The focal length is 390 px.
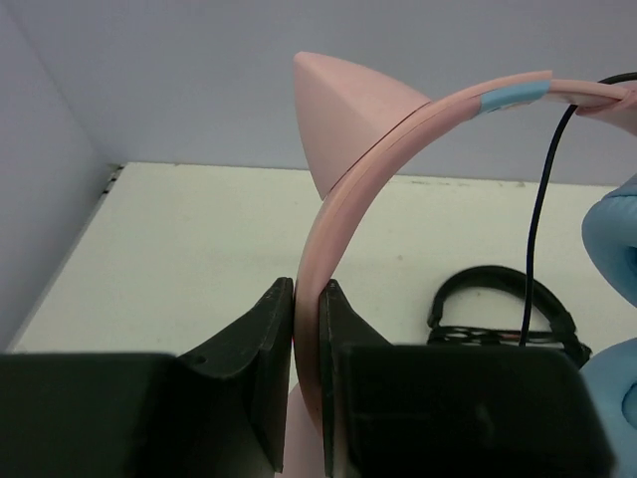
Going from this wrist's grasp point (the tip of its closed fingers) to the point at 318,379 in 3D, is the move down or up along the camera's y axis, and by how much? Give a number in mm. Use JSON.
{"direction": "down", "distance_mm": 28}

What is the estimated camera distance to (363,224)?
561 mm

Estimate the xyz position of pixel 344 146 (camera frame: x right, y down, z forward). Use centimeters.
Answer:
(0.8, -3.3, 13.1)

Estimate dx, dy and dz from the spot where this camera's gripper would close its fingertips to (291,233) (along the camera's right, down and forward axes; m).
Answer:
(-0.037, -0.031, 0.409)

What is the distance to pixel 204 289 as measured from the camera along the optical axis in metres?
0.507

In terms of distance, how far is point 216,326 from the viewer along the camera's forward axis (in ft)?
1.558

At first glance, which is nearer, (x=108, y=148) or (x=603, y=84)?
(x=603, y=84)

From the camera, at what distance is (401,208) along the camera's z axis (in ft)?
1.892

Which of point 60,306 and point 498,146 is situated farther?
point 498,146

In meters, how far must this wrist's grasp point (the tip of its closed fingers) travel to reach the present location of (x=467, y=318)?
0.369

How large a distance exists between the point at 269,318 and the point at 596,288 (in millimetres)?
523

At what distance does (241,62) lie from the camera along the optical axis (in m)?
0.506

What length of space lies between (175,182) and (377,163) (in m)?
0.577

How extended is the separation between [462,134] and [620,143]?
0.214 m

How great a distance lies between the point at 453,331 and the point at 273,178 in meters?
0.366

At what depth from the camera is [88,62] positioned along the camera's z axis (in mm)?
531

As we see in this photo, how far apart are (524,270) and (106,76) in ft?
2.074

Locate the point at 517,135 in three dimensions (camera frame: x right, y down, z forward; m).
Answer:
(0.274, -0.151, 0.539)

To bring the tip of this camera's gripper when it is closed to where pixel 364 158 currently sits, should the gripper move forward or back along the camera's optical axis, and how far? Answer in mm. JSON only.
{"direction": "back", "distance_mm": 28}

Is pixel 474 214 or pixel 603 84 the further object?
pixel 474 214

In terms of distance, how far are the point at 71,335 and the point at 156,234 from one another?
171 millimetres

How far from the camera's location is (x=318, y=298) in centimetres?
12.6

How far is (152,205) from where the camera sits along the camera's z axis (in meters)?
0.604

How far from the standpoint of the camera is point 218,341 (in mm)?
87

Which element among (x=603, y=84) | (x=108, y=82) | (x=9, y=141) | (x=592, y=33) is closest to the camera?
(x=603, y=84)

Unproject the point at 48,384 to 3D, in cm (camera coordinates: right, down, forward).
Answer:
(-2.3, 1.2, 3.3)

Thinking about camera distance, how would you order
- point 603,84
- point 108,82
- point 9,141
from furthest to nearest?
point 108,82 → point 9,141 → point 603,84
